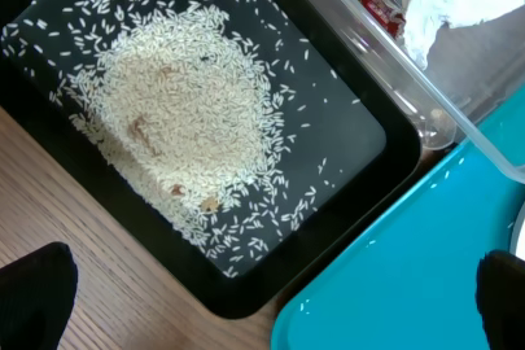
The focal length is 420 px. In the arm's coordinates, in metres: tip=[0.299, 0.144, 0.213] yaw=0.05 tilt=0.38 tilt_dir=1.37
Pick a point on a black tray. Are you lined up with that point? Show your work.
Black tray: pixel (232, 297)
Spot straight below the gripper: (248, 138)
Error right in the picture: about -0.011 m
Error up in the picture: about -0.121 m
Picture right, in the arm's axes = (cos(yaw), sin(yaw)) = (cos(0.05), sin(0.05)) = (0.999, 0.050)
Picture up, in the arm's axes = (-sin(yaw), cos(yaw)) = (-0.050, 0.999)
Move = error right * picture right + error up * picture up = -0.011 * (0.999, 0.050) + (-0.121) * (-0.050, 0.999) = (-0.005, -0.121) m
New position = tip + move = (0.299, 0.144) + (-0.005, -0.121) = (0.294, 0.023) m
Length of the move = sqrt((-0.005)^2 + (-0.121)^2) = 0.121 m
Lined up (within 0.02 m)? 0.121 >= 0.02, so no
